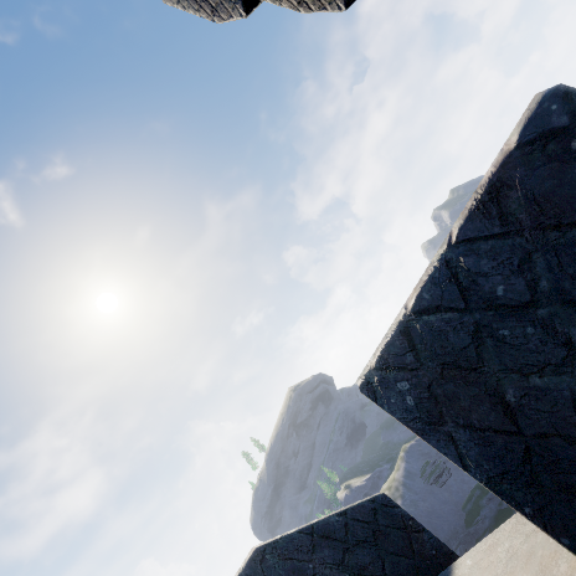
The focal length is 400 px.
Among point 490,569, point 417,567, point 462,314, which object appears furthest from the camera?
point 417,567

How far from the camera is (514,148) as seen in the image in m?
1.32

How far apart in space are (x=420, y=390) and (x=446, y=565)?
2321 mm

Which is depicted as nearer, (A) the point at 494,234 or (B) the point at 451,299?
(A) the point at 494,234

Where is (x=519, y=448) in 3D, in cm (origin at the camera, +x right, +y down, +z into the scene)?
(84, 59, 158)

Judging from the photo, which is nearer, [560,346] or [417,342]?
[560,346]

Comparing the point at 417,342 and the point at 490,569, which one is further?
the point at 490,569

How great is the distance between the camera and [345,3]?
424 centimetres

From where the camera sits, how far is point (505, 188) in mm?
1361

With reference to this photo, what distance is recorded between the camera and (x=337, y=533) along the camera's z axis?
10.1 ft

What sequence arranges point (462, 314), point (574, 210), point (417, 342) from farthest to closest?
1. point (417, 342)
2. point (462, 314)
3. point (574, 210)

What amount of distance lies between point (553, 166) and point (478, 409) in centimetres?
89

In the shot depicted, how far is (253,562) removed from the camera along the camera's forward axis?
2760 mm

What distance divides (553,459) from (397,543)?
2148mm

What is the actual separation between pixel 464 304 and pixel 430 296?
0.40ft

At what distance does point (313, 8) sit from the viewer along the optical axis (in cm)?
451

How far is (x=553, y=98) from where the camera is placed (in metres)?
1.24

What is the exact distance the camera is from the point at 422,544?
326 centimetres

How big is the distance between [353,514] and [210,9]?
6067 millimetres

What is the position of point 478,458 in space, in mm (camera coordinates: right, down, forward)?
(738, 673, 1671)

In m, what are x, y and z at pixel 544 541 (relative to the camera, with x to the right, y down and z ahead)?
(1.11, 1.12, 1.90)

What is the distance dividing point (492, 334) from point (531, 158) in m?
0.60

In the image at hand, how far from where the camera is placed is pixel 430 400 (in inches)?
67.4
